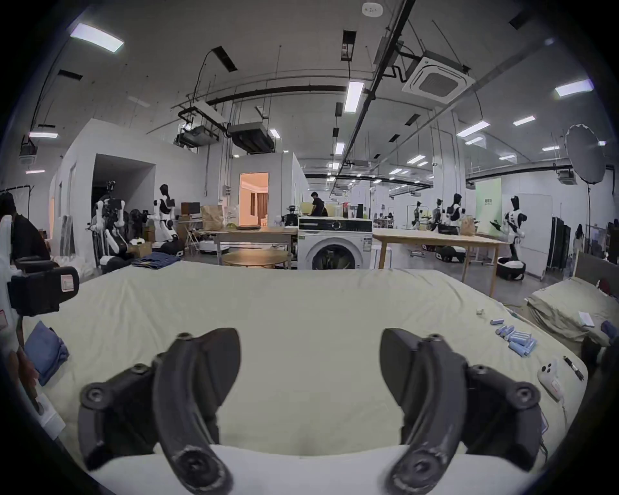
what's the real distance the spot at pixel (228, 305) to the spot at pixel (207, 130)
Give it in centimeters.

591.1 centimeters

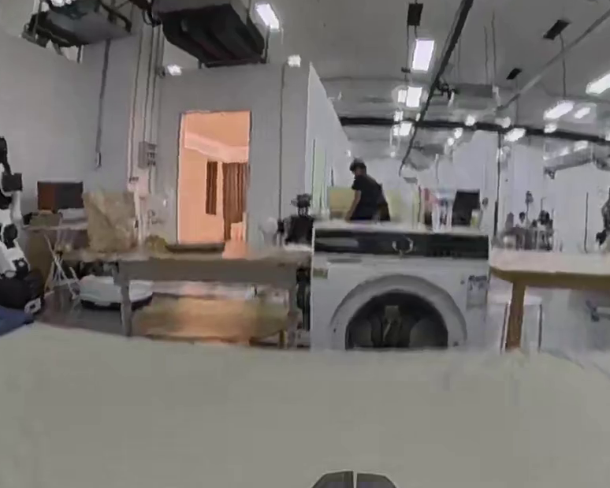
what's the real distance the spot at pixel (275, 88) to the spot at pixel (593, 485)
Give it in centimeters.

648.8 centimeters

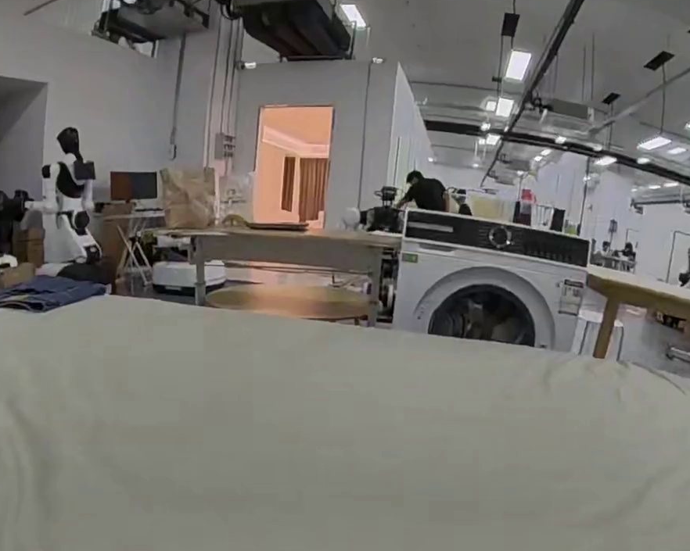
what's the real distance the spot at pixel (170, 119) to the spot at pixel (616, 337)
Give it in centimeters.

607.1 centimeters

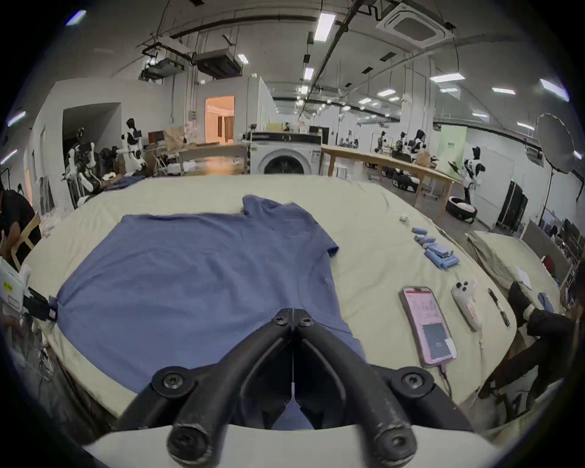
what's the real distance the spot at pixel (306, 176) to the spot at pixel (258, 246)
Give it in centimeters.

72.9 centimeters

